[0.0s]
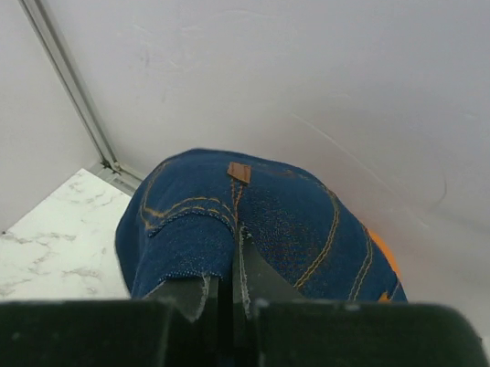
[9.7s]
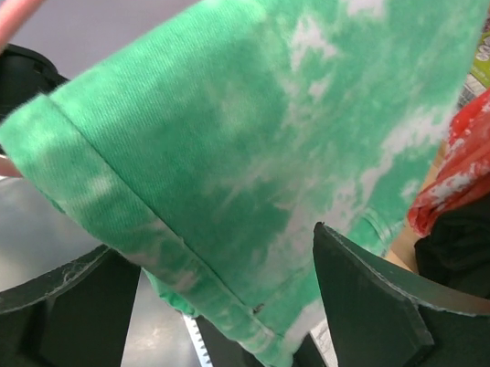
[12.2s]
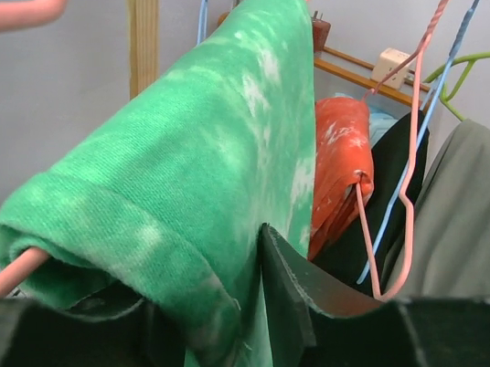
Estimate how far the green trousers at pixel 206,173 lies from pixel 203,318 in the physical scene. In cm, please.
My estimate is 3.9 centimetres.
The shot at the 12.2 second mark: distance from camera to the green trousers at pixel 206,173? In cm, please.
It's 10.2 centimetres away.
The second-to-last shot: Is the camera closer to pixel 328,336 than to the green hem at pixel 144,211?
no
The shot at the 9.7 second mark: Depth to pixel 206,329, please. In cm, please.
I'd say 53.9 centimetres.
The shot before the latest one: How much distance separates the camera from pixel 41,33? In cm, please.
About 56.3 centimetres.
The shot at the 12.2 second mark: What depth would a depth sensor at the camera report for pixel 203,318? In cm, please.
Approximately 9.2 centimetres.
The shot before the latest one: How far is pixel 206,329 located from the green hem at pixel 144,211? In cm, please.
Around 49.2 centimetres, point to point.
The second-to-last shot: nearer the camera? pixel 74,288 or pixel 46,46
pixel 74,288
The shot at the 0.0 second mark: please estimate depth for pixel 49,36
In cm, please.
Around 57.2 centimetres.
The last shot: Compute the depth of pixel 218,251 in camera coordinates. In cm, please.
That's 9.8 centimetres.
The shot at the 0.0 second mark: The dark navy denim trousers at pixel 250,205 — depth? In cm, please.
I'd estimate 14.1 centimetres.
